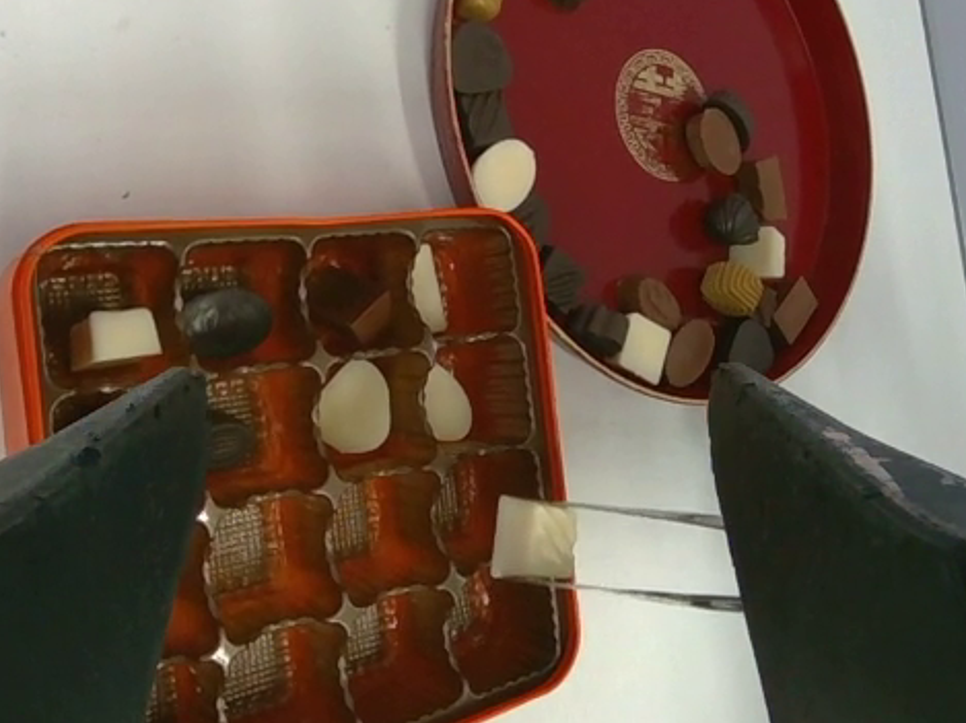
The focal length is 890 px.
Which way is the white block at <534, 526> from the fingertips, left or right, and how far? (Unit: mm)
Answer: right 25
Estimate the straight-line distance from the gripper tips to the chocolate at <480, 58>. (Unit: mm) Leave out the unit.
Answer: 260
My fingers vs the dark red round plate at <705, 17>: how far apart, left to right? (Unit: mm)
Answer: right 137
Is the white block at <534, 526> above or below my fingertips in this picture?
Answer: below
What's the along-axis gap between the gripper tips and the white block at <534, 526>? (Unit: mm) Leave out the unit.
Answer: 42
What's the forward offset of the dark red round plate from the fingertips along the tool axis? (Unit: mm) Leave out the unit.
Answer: 344
